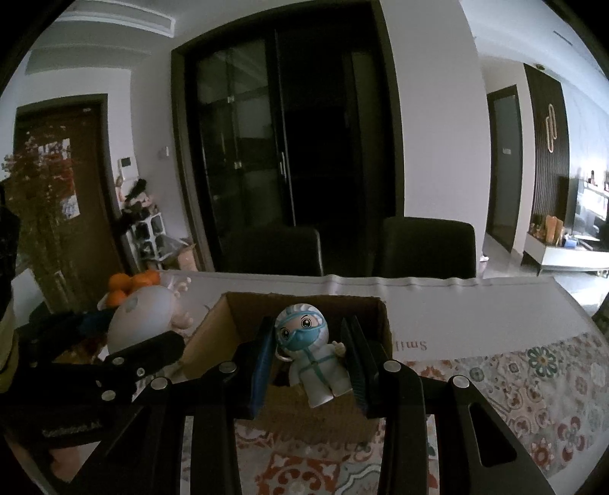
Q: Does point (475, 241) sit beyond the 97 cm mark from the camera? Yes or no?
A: no
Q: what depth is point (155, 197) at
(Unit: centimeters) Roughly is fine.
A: about 163 cm
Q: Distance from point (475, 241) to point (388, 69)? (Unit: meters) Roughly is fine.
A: about 1.05 m
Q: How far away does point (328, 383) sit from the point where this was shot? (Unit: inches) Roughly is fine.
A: about 3 in
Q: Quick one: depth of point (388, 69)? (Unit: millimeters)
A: about 927 mm
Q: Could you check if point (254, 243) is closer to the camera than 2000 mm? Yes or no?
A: yes
